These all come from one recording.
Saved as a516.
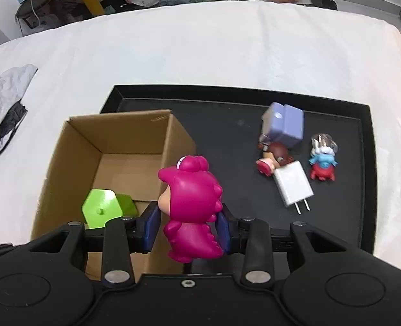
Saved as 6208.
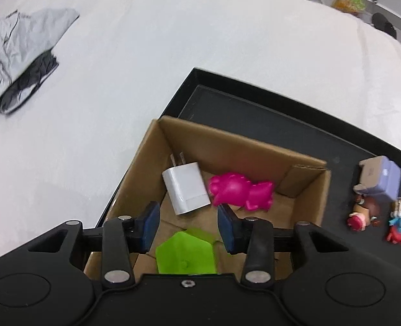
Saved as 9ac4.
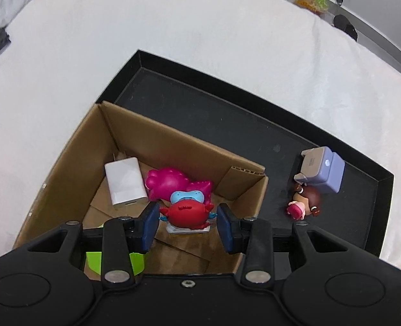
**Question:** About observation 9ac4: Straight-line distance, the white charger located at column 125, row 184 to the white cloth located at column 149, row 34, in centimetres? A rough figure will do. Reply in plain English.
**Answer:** The distance from the white charger located at column 125, row 184 to the white cloth located at column 149, row 34 is 24 cm.

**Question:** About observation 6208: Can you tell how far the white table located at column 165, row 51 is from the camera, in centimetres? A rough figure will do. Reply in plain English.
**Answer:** Measured from the camera, the white table located at column 165, row 51 is 36 cm away.

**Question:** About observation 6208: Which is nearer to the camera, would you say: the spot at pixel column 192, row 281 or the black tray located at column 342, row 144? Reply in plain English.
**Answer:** Between the spot at pixel column 192, row 281 and the black tray located at column 342, row 144, the one closer to the camera is the spot at pixel column 192, row 281.

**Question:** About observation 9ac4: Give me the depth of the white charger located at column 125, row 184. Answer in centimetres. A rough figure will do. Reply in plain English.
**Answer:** The depth at the white charger located at column 125, row 184 is 23 cm.

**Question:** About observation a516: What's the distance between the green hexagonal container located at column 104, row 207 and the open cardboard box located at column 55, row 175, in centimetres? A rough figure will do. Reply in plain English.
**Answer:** The straight-line distance between the green hexagonal container located at column 104, row 207 and the open cardboard box located at column 55, row 175 is 7 cm.

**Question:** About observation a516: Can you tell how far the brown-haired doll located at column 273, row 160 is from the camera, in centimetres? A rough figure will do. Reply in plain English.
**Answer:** Seen from the camera, the brown-haired doll located at column 273, row 160 lies at a depth of 28 cm.

